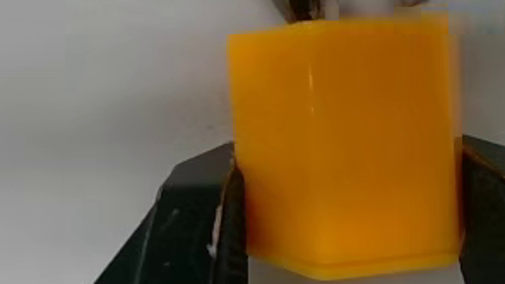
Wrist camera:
The depth at the orange-yellow block at (x=343, y=103) is 3.2 inches.
The estimated width of the orange-yellow block at (x=343, y=103) is 1.1 inches.
